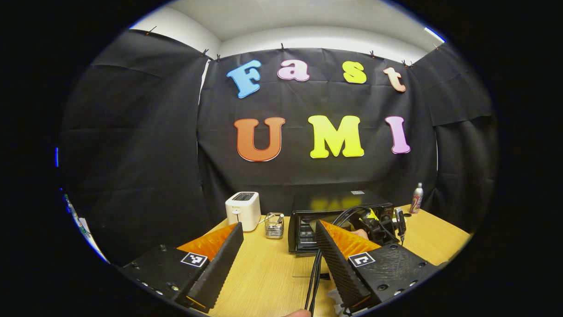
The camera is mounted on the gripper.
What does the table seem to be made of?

Light wood or wood laminate

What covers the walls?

Black fabric or sheeting

distance camera the toaster near x=242, y=210

51.0 cm.

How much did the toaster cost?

The photo can't tell us what the toaster cost.

From the camera, how far is the spot at pixel x=220, y=162?

81.7 cm.

